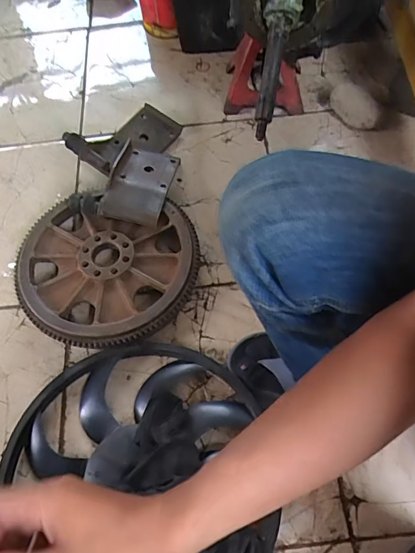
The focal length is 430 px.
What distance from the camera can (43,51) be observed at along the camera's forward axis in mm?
1045

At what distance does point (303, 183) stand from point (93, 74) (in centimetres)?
91.3

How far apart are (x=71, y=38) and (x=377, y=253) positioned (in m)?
1.058

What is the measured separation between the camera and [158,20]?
100.5 cm

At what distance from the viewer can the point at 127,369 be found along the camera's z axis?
71.1cm

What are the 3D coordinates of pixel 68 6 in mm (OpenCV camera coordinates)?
(-362, -704, 1131)

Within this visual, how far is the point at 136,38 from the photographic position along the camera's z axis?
1067 millimetres

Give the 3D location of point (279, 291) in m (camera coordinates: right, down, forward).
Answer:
(0.056, 0.012, 0.340)

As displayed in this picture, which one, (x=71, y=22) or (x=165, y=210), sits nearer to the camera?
(x=165, y=210)

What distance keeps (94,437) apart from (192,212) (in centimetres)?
43.2

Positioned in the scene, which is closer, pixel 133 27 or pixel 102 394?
pixel 102 394

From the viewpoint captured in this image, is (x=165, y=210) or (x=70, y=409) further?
(x=165, y=210)

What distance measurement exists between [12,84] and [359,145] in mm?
796

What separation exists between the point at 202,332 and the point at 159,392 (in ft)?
0.399

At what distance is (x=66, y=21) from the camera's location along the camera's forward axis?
45.63 inches

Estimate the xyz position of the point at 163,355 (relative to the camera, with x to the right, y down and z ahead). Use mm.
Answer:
(-71, 128, 704)

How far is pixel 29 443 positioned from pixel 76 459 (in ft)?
0.254

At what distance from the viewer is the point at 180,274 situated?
2.330 feet

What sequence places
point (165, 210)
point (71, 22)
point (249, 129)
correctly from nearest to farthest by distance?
point (165, 210) → point (249, 129) → point (71, 22)

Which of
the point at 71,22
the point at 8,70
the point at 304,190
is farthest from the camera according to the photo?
the point at 71,22

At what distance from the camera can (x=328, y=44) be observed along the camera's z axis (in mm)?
708

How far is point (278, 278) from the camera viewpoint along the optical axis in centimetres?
33.0

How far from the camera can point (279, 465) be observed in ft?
0.956
